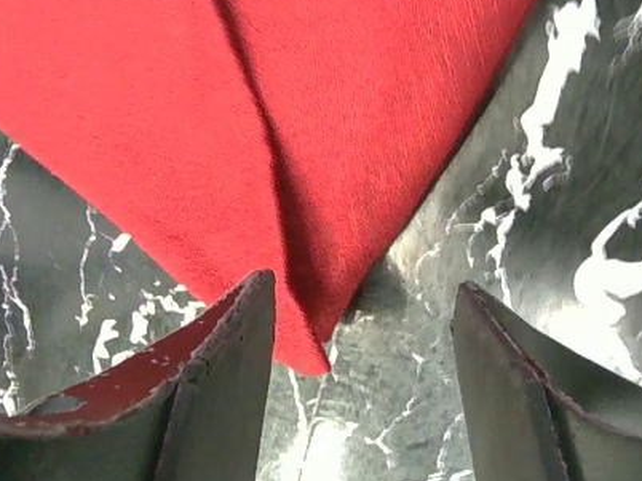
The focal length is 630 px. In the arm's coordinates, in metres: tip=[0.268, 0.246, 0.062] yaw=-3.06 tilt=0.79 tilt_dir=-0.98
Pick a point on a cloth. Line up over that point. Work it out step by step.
Cloth: at (241, 29)
Spot straight below the gripper: (435, 242)
Error right in the picture: about -0.059 m
Error up in the picture: about 0.066 m
Picture right, in the arm's axes = (cos(yaw), sin(yaw)) = (cos(-3.06), sin(-3.06)) = (-0.997, -0.082)
Picture up, in the arm's axes = (-sin(yaw), cos(yaw)) = (0.082, -0.997)
Move = error right * picture right + error up * picture up = -0.059 * (-0.997, -0.082) + 0.066 * (0.082, -0.997) = (0.064, -0.061) m
Target = tip + move = (0.268, 0.246) + (0.064, -0.061) = (0.332, 0.185) m
Length of the move = sqrt(0.064^2 + (-0.061)^2) = 0.088 m
Lined up to begin with (within 0.02 m)? 0.088 >= 0.02, so no
